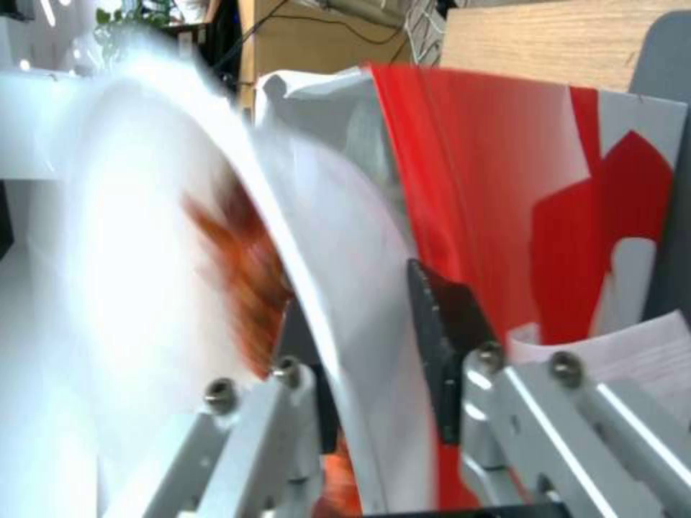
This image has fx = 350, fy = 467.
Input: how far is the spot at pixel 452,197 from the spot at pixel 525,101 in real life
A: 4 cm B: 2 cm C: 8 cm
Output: C
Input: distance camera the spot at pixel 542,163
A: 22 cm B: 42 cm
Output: A
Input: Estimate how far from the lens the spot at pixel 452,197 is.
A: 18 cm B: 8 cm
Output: A
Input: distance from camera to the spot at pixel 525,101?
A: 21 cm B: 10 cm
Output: A
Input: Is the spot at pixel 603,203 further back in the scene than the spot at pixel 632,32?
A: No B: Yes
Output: A
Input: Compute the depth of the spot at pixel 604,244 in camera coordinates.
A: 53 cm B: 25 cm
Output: B
